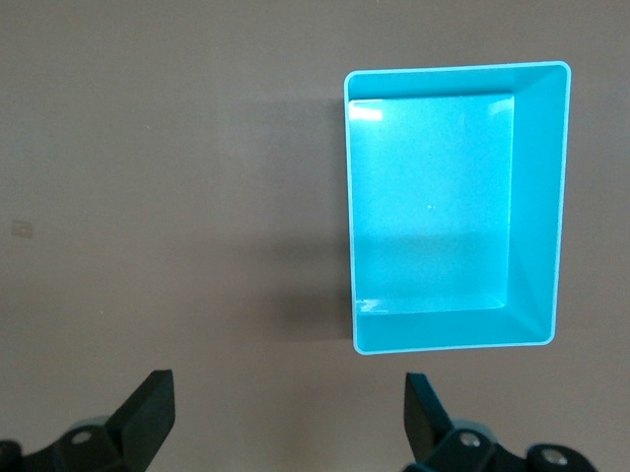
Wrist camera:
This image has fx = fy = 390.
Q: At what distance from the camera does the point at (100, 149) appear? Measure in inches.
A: 20.7 inches.
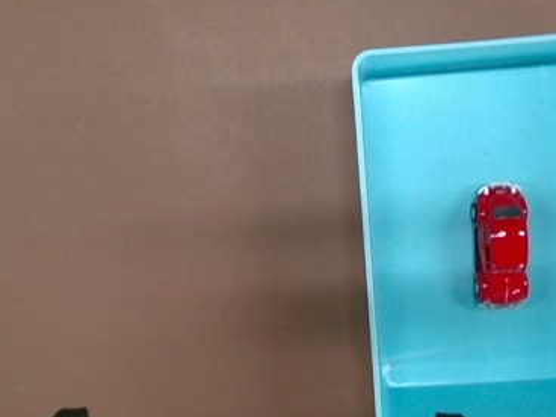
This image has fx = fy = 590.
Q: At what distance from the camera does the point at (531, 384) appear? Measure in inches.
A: 21.4 inches.
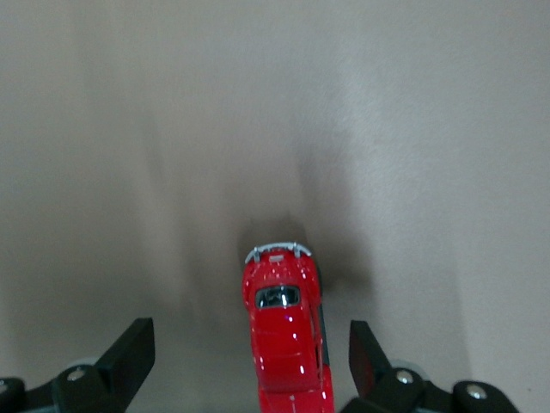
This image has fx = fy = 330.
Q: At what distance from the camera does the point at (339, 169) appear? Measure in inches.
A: 7.7 inches.
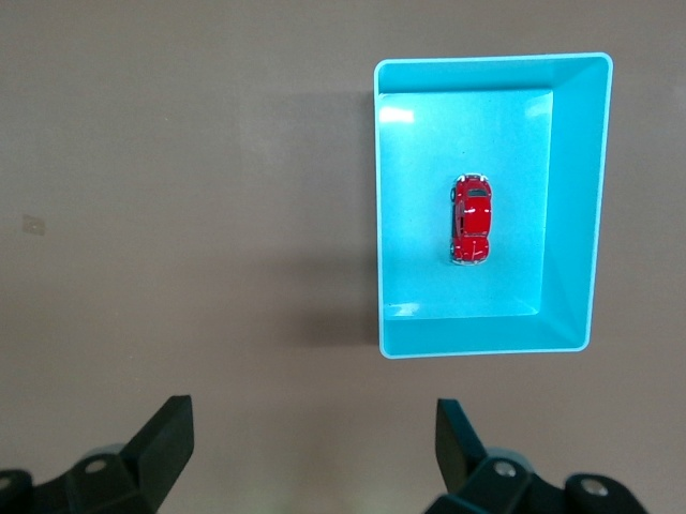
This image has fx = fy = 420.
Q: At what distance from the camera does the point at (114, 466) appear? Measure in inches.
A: 4.3 inches.
